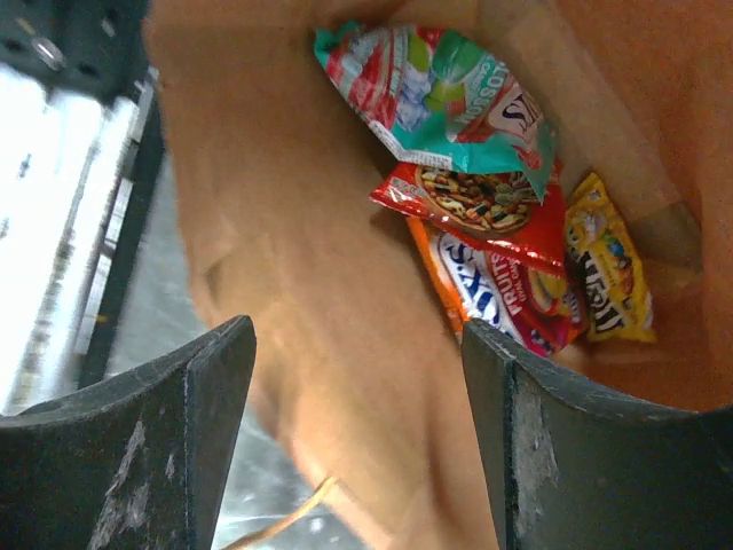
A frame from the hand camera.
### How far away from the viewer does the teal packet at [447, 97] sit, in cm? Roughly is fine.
28

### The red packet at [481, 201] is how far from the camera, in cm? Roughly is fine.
28

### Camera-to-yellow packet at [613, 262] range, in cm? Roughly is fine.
32

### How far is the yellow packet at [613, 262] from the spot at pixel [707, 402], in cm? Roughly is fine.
11

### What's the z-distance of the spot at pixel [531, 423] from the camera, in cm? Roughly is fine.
9

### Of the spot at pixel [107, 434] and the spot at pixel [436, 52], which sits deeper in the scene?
spot at pixel [436, 52]

